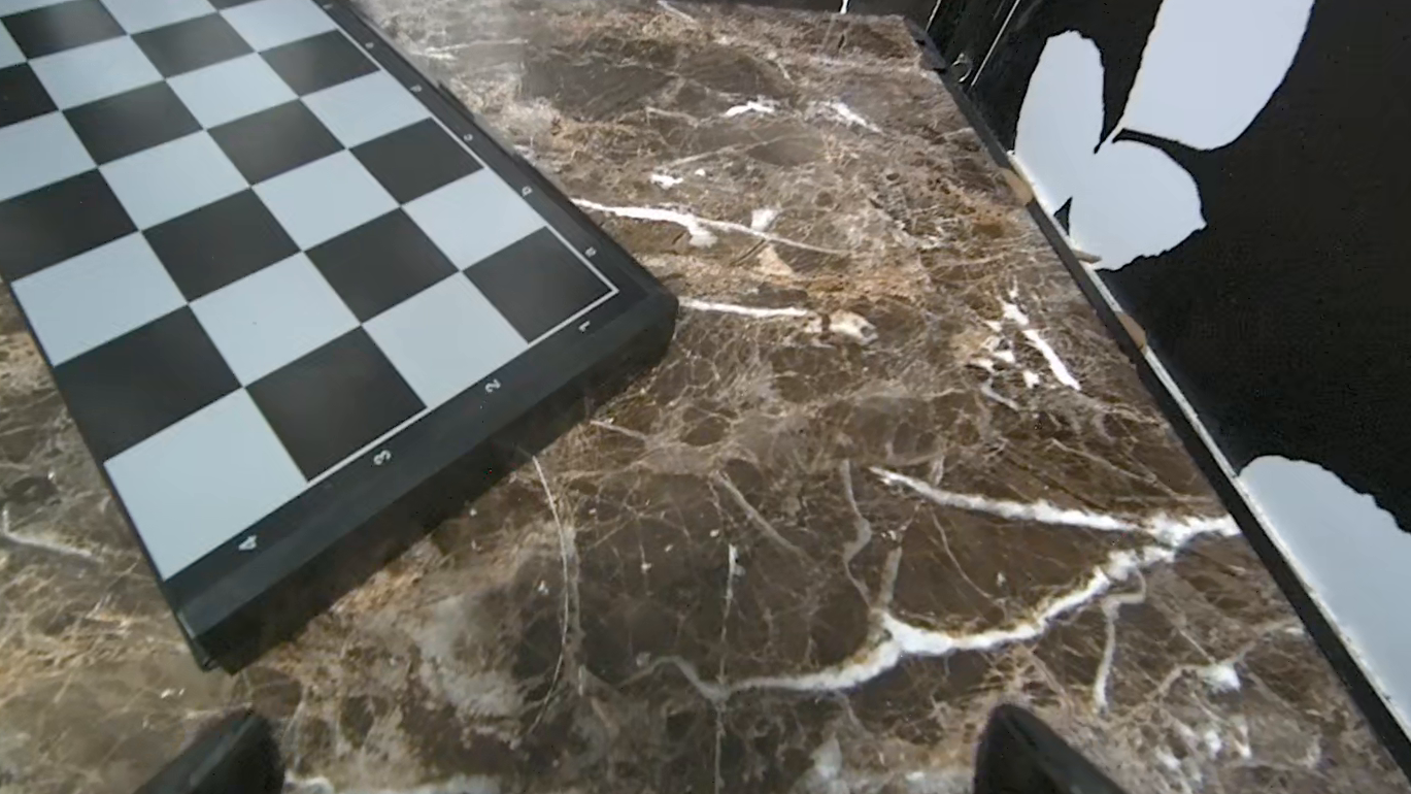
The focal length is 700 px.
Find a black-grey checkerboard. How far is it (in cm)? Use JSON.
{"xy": [233, 227], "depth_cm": 20.2}
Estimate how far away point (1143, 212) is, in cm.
33.7
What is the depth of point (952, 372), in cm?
24.5
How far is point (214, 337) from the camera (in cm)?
17.9
